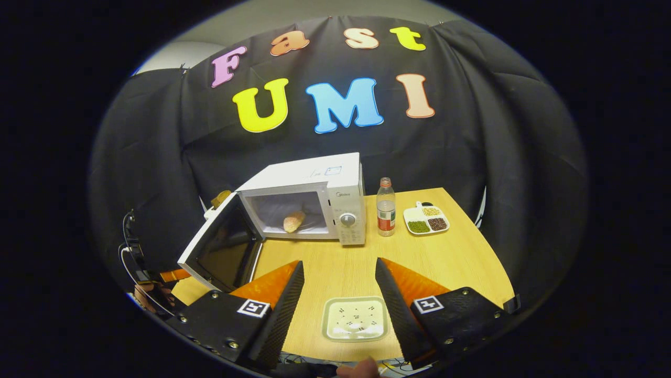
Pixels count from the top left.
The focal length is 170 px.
lens-to-point at [367, 256] distance: 46.7 cm
range to the point at [317, 229]: 56.7 cm
real distance the point at [336, 179] to the point at [223, 127]: 76.3 cm
the point at [336, 179] distance to camera: 44.5 cm
